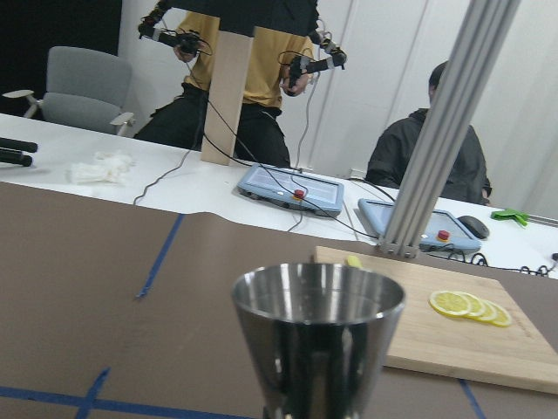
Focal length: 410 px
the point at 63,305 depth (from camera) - 46.1cm
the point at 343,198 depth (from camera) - 126.0cm
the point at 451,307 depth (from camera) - 58.1cm
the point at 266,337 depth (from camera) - 20.5cm
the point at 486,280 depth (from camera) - 69.6cm
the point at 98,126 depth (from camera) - 212.3cm
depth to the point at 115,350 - 42.0cm
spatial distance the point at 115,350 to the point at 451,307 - 44.7cm
